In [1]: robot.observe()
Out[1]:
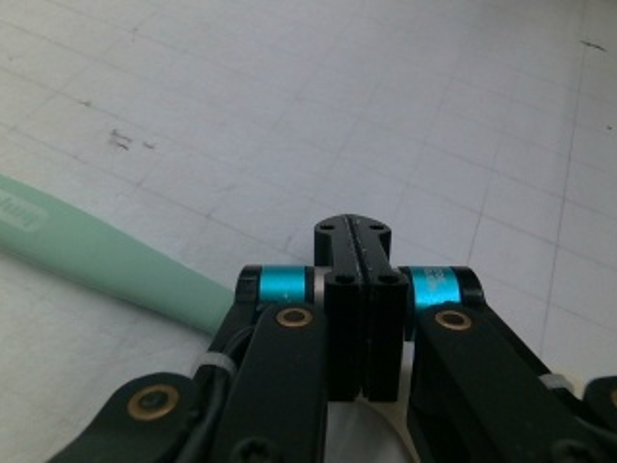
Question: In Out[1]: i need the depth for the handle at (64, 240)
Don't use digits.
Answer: Eleven centimetres

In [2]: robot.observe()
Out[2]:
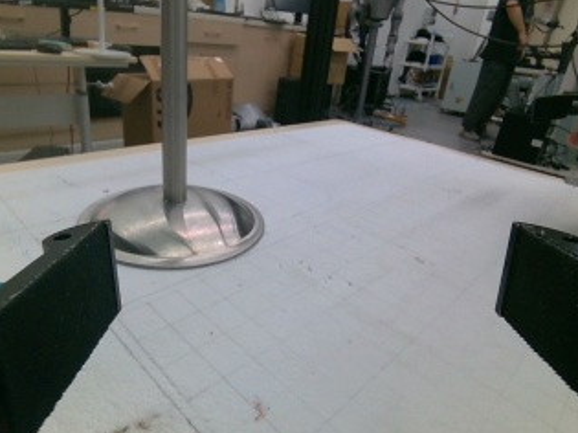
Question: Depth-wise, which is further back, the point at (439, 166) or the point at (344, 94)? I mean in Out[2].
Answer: The point at (344, 94)

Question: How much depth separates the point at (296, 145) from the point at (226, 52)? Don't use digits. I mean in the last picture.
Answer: Two hundred forty-four centimetres

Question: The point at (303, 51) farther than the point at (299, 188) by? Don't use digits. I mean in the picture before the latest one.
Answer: Four centimetres

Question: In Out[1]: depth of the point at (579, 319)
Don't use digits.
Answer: Eleven centimetres

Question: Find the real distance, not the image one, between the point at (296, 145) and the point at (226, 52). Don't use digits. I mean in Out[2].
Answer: Two hundred seventy-five centimetres

